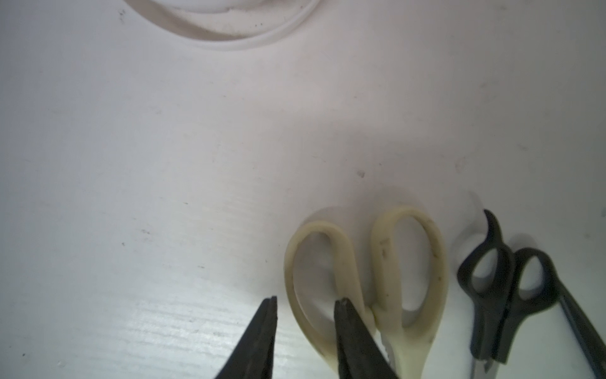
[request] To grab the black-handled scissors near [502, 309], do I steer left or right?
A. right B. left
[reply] A. right
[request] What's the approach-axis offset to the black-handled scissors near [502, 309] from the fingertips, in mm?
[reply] 12 mm
